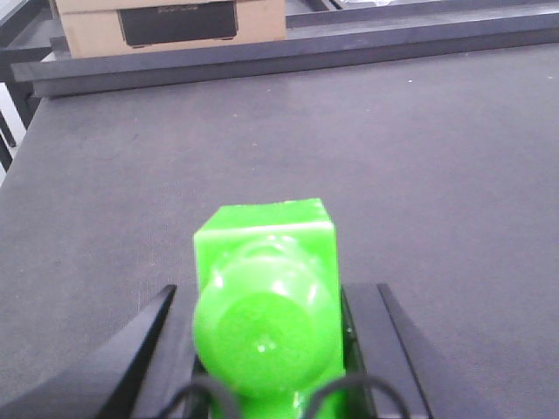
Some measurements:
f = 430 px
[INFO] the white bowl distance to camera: not in frame
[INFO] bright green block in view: yes
